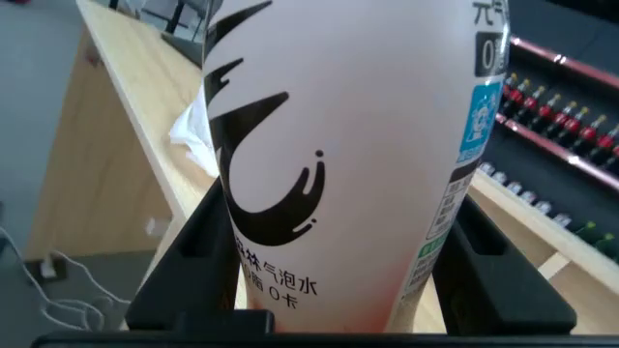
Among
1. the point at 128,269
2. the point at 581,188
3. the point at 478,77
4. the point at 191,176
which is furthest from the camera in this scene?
the point at 581,188

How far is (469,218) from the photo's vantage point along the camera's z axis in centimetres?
9.3

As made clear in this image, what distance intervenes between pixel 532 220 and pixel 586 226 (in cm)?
159.8

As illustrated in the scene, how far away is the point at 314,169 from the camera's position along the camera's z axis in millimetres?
61

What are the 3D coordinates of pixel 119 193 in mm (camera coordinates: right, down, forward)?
(-700, 80, 1164)

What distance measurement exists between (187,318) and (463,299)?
0.065m

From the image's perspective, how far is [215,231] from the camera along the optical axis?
0.294ft

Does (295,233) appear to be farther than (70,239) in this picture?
No

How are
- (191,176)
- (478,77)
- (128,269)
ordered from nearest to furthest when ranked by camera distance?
(478,77)
(191,176)
(128,269)

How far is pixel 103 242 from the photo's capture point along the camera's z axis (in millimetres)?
1263

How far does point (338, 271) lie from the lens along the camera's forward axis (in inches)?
2.83

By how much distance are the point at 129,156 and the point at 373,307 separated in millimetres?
1207

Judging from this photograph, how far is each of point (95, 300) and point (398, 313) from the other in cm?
139.7

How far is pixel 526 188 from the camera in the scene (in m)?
1.797

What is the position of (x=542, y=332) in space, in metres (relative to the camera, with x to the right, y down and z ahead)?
(0.047, 0.032, 0.064)

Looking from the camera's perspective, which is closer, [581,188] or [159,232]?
[159,232]

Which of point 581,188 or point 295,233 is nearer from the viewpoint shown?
point 295,233

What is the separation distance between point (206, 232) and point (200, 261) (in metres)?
0.013

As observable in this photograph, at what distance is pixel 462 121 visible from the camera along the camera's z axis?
5.9cm

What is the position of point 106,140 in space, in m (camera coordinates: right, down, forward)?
(-0.660, -0.103, 1.028)

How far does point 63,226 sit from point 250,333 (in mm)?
1392

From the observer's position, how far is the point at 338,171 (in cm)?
6.0

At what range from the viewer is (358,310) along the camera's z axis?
79 millimetres
